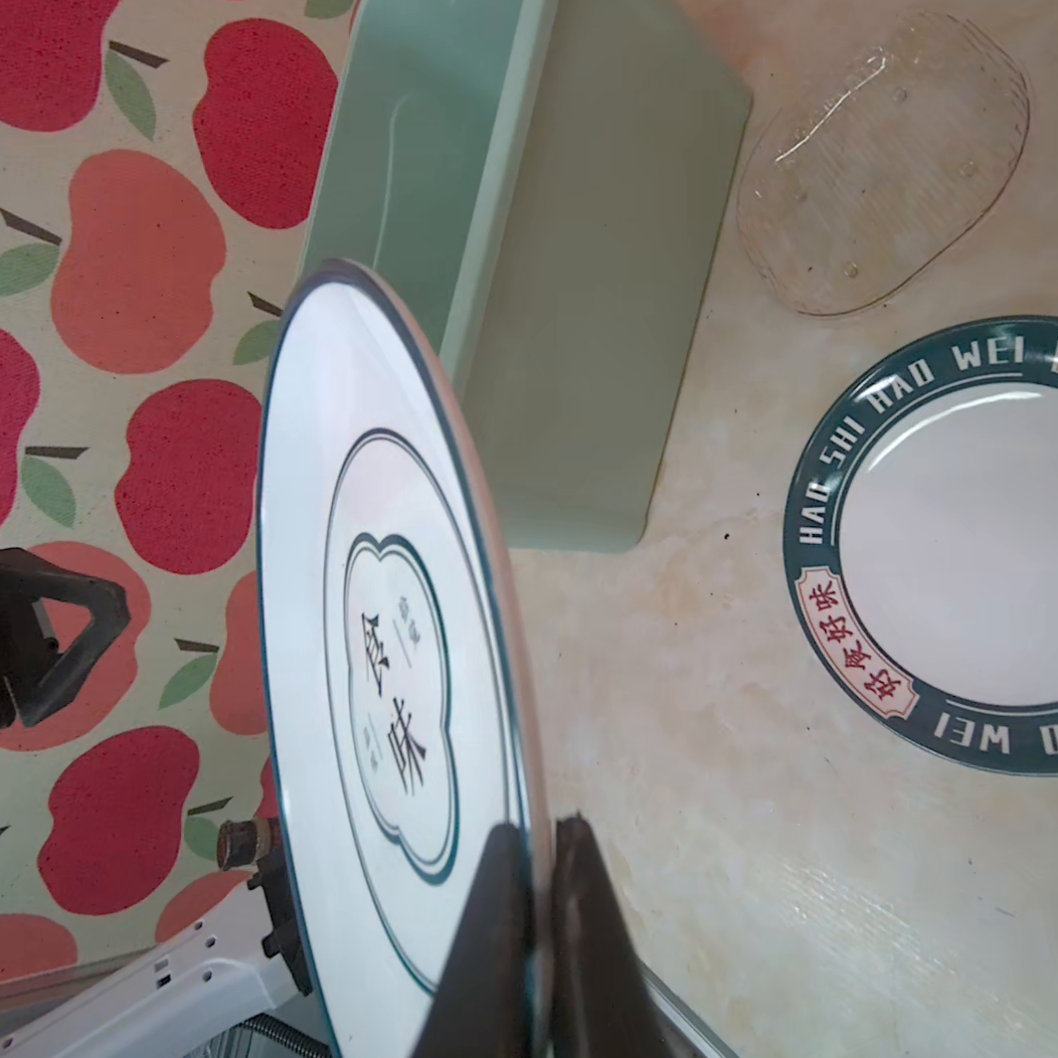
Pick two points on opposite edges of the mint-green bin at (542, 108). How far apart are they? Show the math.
Actual span ≈ 29.1 cm
Edges: (323, 165), (710, 260)
Span in the image = √((710 − 323)² + (260 − 165)²) = 398 px
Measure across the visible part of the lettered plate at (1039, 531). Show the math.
Actual span ≈ 17.6 cm
Edges: (1035, 318), (1035, 773)
Span in the image = 773 − 318 = 455 px
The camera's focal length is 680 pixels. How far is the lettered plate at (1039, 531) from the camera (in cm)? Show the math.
Depth = focal length × actual span ÷ span in the image = 680 × 17.6 ÷ 455 = 26.3 cm
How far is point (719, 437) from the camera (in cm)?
42.3
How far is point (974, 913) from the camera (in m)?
0.29
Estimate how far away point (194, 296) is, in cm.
65.8
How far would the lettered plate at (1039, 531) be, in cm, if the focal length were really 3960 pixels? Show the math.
Depth = focal length × actual span ÷ span in the image = 3960 × 17.6 ÷ 455 = 153.2 cm
